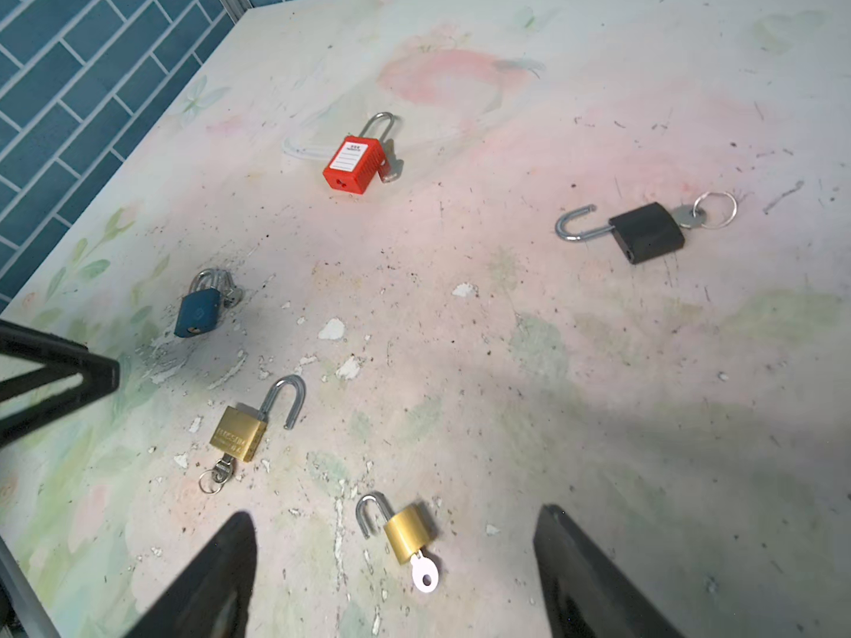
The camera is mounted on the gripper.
Which is it in the photo: is the red padlock at <358, 162> to the left or to the right of the blue padlock at <212, 294>?
Right
With respect to the picture, does the small brass padlock at <240, 429> head down or up to reach the red padlock at <358, 162>?
Up
To keep away from the small brass padlock at <240, 429>, should the gripper head left or head right?
Right
For reaching the red padlock at <358, 162>, does the blue padlock at <212, 294> go up or down in the picture?
Up
